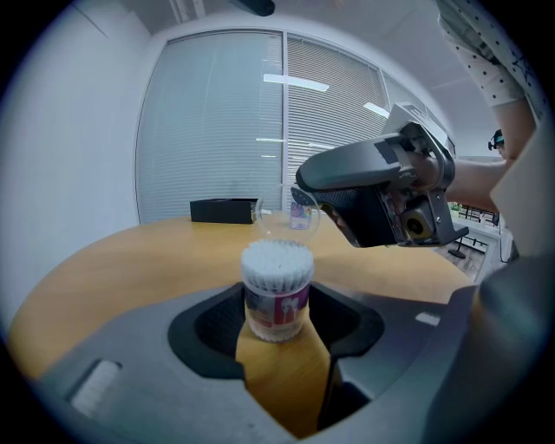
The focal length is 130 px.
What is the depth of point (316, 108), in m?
0.79
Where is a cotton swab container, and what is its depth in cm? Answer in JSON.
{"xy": [276, 264], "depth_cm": 7.9}
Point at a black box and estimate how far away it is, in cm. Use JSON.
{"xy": [209, 210], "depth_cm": 47.0}
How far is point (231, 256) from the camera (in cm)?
24.2
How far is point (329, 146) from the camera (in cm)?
87.4
